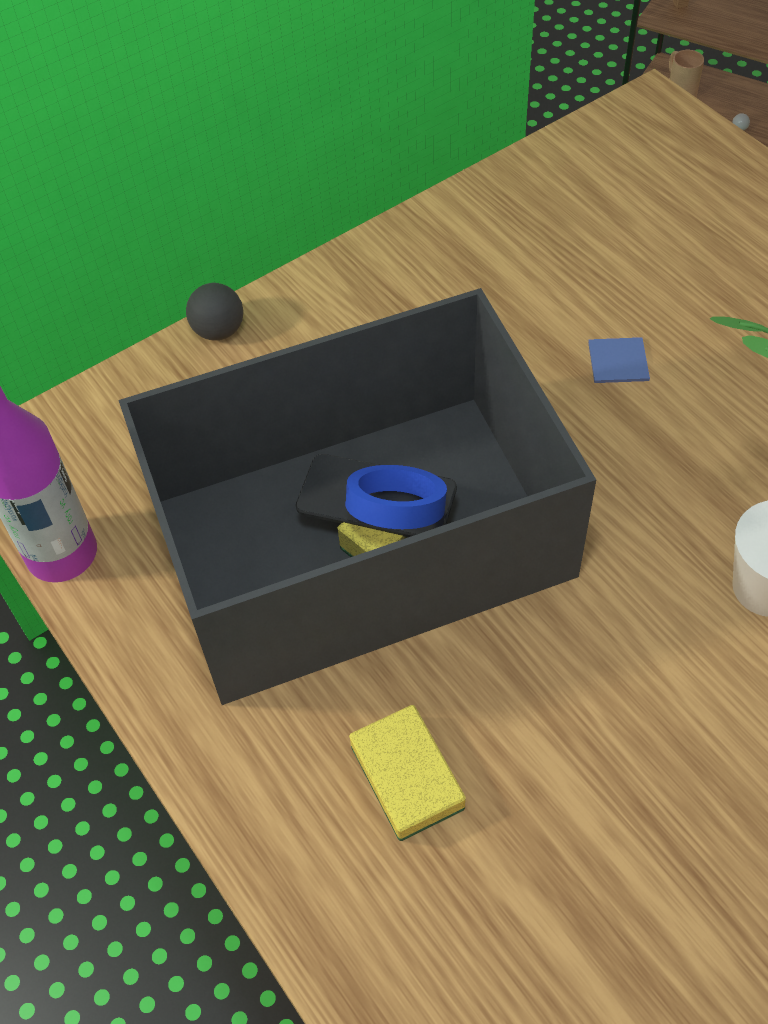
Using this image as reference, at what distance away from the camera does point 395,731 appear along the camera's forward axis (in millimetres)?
1112

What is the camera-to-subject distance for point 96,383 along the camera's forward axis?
55.14 inches

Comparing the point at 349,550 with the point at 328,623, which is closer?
the point at 328,623

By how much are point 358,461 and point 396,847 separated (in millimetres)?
398

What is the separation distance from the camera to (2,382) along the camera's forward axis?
1.716 metres

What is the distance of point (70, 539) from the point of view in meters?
1.207

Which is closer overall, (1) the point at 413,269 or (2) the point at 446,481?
(2) the point at 446,481

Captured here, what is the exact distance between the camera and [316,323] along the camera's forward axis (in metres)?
1.440

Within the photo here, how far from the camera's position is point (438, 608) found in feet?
3.842

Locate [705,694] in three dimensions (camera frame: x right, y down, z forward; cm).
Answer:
(30.6, 17.4, 115.1)

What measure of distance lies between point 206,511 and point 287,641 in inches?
9.27

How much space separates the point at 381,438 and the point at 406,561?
28.6cm

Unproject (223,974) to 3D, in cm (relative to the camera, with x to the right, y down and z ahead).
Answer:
(-24.4, 70.2, 183.4)

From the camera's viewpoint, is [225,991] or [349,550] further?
[225,991]

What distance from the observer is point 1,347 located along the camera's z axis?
1671 millimetres

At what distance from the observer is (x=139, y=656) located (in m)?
1.198

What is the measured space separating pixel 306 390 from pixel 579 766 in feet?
1.517
